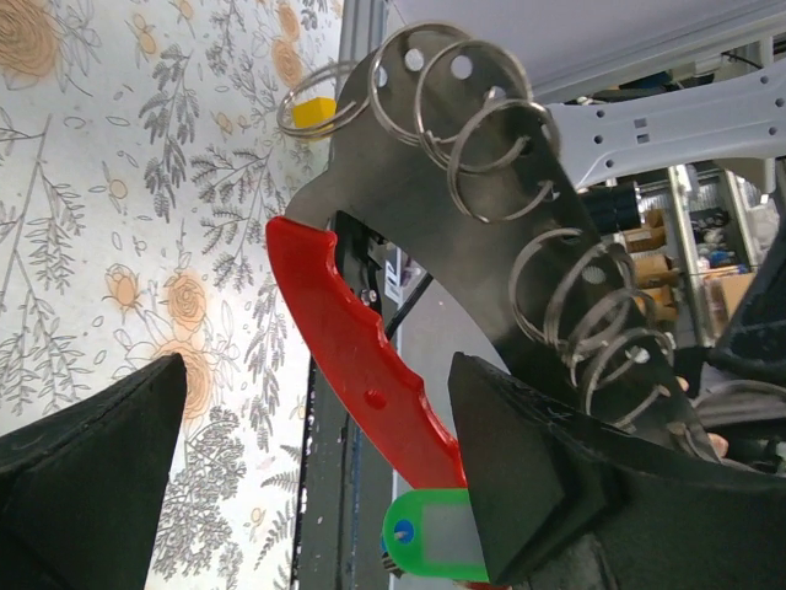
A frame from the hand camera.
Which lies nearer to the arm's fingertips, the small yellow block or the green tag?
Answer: the green tag
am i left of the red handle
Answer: yes
